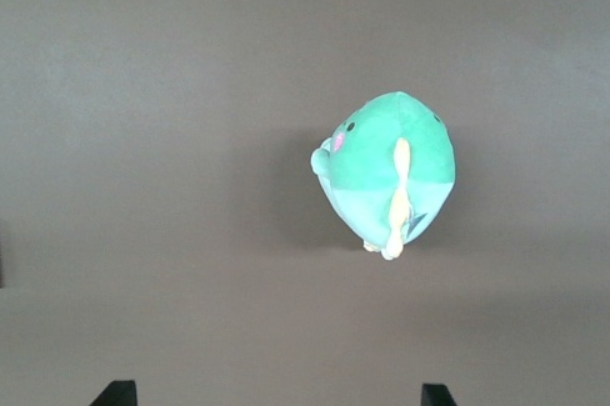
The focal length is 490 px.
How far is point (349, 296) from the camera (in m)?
0.56
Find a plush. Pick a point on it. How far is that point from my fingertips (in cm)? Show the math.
Where the fingertips would meet: at (283, 395), depth ≈ 16.4 cm
Plush: at (390, 171), depth ≈ 36.3 cm
Forward = object depth - fingertip depth = 36.3 - 16.4 = 19.9 cm
Right of the fingertips ≈ 6.7 cm
Down from the fingertips ≈ -9.5 cm
Total distance = √(forward² + right² + down²) = √(19.9² + 6.7² + (-9.5)²) = 23.0 cm
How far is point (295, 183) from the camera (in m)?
0.54
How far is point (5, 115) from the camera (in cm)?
53.8
